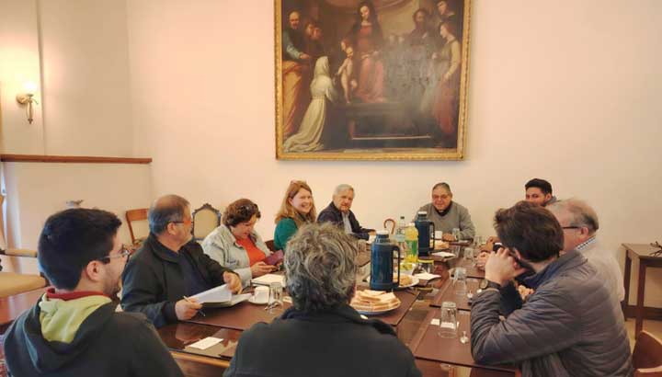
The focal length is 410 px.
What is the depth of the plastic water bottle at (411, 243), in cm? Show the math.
Endpoints: (411, 222), (410, 270)
True span ≈ 28.8 cm
Span in the image = √((411 − 410)² + (270 − 222)²) = 48 px
Distance = focal length × true span ÷ span in the image = 410 × 28.8 ÷ 48 = 246.0 cm
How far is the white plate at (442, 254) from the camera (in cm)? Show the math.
Endpoints: (432, 254), (455, 254)
True span ≈ 15.9 cm
Span in the image = 455 − 432 = 23 px
Distance = focal length × true span ÷ span in the image = 410 × 15.9 ÷ 23 = 283.4 cm
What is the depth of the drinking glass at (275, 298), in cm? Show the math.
Endpoints: (276, 281), (272, 311)
True span ≈ 12.9 cm
Span in the image = √((276 − 272)² + (311 − 281)²) = 30 px
Distance = focal length × true span ÷ span in the image = 410 × 12.9 ÷ 30 = 176.3 cm
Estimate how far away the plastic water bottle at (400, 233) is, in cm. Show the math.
Endpoints: (402, 216), (401, 250)
True span ≈ 20.7 cm
Span in the image = √((402 − 401)² + (250 − 216)²) = 34 px
Distance = focal length × true span ÷ span in the image = 410 × 20.7 ÷ 34 = 249.6 cm
